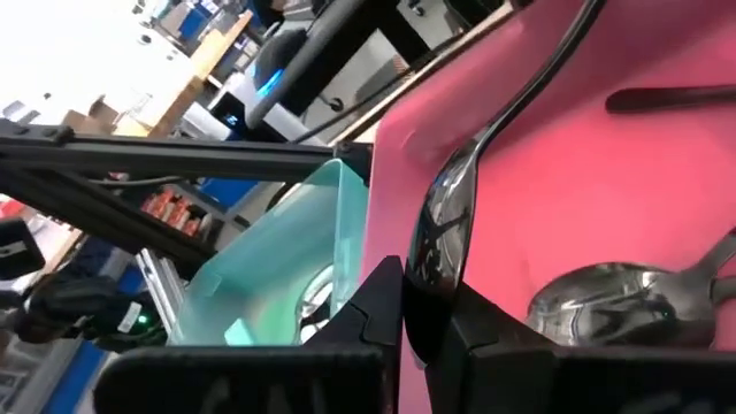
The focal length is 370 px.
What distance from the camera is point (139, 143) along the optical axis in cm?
25.8

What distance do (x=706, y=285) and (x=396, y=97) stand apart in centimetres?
30.2

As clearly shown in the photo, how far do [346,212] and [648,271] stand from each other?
0.143 m

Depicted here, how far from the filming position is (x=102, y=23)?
289.1cm

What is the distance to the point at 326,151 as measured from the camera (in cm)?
26.0

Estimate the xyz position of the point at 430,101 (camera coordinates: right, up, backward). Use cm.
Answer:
(3.5, 6.3, -21.8)

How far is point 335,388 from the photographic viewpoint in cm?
3.5

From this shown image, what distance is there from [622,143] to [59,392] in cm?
279.5

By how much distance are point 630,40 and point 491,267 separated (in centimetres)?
13.4

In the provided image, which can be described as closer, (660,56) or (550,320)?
(550,320)

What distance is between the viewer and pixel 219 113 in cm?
109.6

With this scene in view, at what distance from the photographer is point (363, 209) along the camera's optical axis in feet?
0.742

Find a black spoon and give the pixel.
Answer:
(443, 235)

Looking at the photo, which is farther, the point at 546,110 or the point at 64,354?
the point at 64,354

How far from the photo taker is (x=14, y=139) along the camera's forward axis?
25.0cm

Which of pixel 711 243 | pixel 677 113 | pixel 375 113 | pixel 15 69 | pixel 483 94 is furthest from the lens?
pixel 15 69

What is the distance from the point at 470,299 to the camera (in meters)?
0.076

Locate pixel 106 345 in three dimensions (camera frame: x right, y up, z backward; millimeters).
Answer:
(-342, -176, -477)
